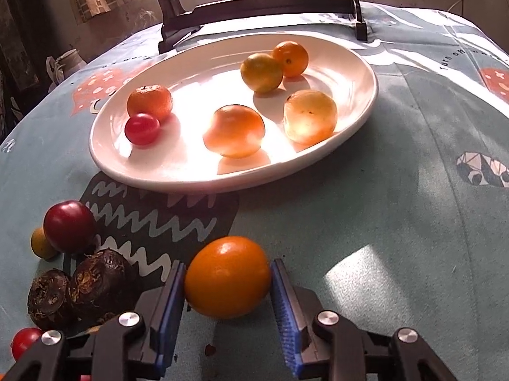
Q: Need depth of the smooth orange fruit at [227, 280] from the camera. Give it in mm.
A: 102mm.
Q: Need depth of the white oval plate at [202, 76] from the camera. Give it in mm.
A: 297mm.
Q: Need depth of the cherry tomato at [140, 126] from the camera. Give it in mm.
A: 214mm.
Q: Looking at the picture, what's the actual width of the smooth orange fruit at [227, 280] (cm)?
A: 3.6cm.
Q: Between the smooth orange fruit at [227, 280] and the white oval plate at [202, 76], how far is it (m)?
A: 0.264m.
